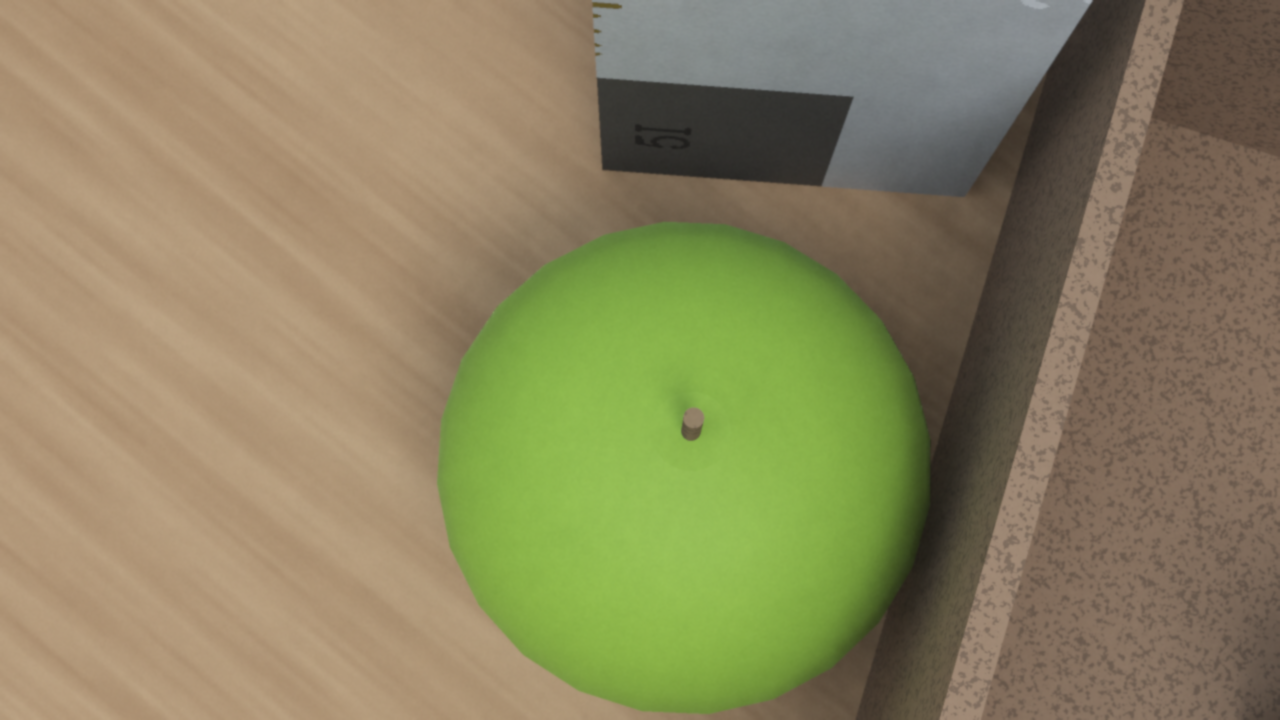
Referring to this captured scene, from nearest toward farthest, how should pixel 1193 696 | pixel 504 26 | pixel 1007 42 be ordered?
1. pixel 1007 42
2. pixel 1193 696
3. pixel 504 26

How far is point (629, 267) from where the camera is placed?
0.745ft

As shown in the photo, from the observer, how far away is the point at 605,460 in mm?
215

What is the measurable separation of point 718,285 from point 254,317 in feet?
0.309

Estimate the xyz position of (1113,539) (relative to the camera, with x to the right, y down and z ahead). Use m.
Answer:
(0.075, 0.028, 0.273)

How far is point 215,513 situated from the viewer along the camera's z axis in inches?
10.89

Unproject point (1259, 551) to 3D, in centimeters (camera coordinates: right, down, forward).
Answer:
(9.8, 3.0, 27.3)

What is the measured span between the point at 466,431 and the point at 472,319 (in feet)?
0.186

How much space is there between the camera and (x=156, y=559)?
0.275m

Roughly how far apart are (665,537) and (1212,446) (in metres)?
0.108

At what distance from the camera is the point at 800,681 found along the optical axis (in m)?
0.234

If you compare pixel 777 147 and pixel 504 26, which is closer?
pixel 777 147

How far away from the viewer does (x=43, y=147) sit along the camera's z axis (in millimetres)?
288

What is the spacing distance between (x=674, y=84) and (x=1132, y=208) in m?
0.086

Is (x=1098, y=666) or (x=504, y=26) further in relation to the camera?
(x=504, y=26)

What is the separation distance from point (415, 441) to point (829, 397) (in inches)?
3.34

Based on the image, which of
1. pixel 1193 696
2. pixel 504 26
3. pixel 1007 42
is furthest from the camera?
pixel 504 26

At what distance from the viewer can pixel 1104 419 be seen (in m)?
0.277

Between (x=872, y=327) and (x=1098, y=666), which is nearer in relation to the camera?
(x=872, y=327)

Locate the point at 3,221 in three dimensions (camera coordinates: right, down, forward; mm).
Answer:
(-105, -23, 286)

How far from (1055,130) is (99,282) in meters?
0.154

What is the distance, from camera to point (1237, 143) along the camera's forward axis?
0.938ft

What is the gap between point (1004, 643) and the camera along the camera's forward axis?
27.0 cm
